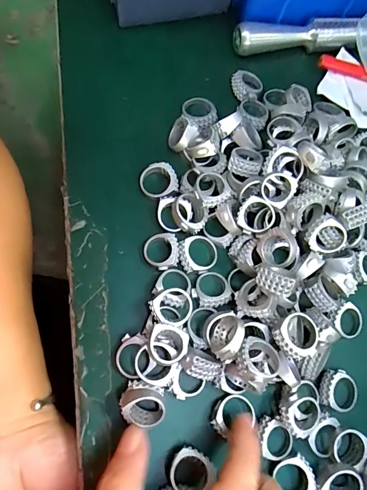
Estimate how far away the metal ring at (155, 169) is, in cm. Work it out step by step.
Edges: (139, 180), (178, 180)
Physical size: about 2.6 cm
Size in the image = 178 - 139 = 39 px
Focal length: about 380 px
Distance from the camera = focal length * physical size / size in the image = 380 * 2.6 / 39 = 25.3 cm
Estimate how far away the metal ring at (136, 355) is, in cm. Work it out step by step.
Edges: (136, 334), (136, 379)
Physical size: about 2.6 cm
Size in the image = 379 - 334 = 45 px
Distance from the camera = focal length * physical size / size in the image = 380 * 2.6 / 45 = 22.0 cm
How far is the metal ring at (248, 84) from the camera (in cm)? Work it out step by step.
Edges: (230, 86), (263, 86)
Physical size: about 2.4 cm
Size in the image = 263 - 230 = 33 px
Distance from the camera = focal length * physical size / size in the image = 380 * 2.4 / 33 = 27.6 cm
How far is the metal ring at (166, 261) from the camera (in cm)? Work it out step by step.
Edges: (161, 233), (161, 270)
Physical size: about 2.3 cm
Size in the image = 270 - 233 = 37 px
Distance from the camera = focal length * physical size / size in the image = 380 * 2.3 / 37 = 23.6 cm
